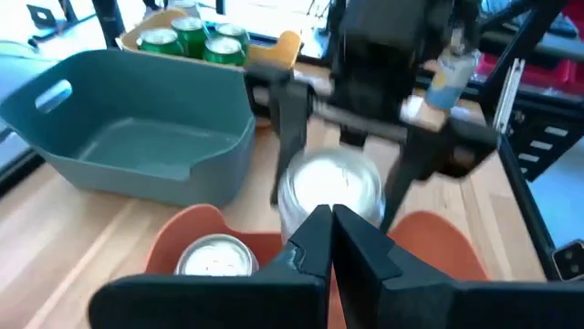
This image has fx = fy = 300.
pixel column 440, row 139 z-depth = 18.5 centimetres
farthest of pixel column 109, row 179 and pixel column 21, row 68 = Pixel column 21, row 68
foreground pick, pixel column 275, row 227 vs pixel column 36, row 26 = Pixel column 275, row 227
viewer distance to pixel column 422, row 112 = 63.2 centimetres
